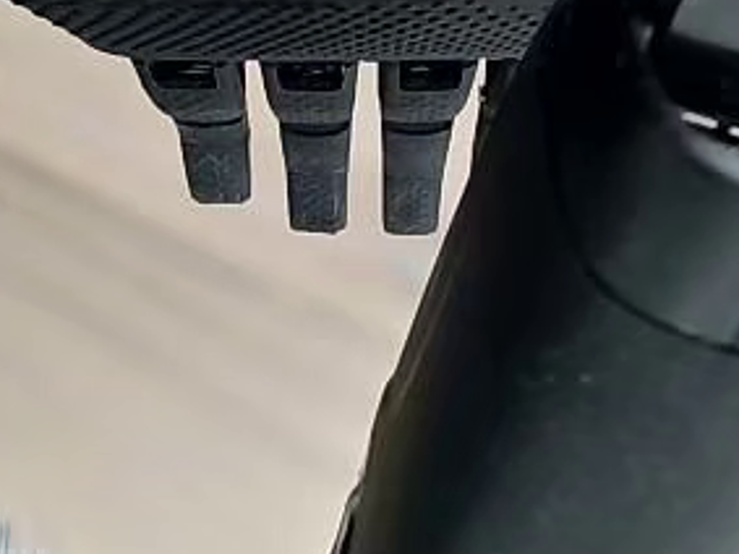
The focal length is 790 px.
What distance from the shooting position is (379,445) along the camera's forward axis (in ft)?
0.270

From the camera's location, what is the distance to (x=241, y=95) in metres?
0.145

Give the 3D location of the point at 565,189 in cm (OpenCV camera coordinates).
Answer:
(1.4, -0.6, 5.7)

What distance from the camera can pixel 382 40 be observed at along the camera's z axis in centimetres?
8.6

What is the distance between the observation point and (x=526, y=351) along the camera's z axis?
0.062 meters

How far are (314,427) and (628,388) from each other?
0.457 meters

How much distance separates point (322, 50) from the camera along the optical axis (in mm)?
91

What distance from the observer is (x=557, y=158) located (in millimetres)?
57

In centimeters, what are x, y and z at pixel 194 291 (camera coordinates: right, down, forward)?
(-11.7, 0.8, 53.7)

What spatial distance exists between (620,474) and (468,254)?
0.021 metres

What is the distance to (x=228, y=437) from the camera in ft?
1.811

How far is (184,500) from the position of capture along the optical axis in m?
0.596

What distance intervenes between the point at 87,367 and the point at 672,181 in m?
0.636

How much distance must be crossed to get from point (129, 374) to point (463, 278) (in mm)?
572

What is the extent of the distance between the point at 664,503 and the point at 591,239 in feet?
0.078

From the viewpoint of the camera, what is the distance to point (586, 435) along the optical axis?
63 mm

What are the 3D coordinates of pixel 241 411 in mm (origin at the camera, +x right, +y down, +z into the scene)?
(-85, 88, 539)

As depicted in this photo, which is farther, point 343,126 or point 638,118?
point 343,126

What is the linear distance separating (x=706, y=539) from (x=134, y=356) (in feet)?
1.856
